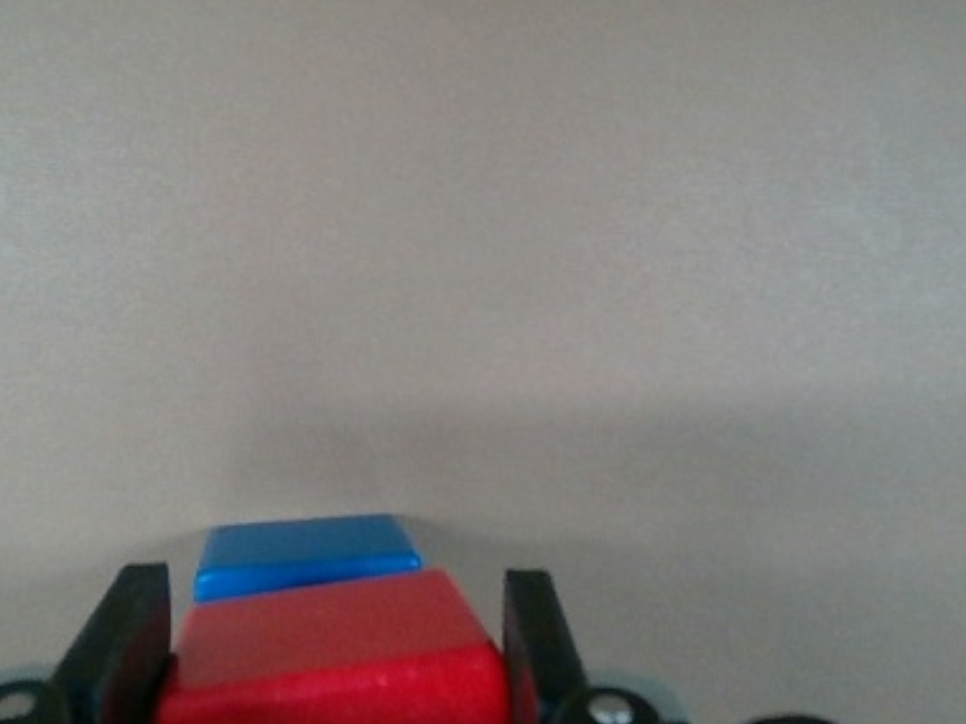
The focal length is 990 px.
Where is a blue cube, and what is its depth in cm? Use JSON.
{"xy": [253, 559], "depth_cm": 22.0}
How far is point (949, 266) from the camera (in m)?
0.283
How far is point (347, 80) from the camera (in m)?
0.265
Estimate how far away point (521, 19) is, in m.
0.272
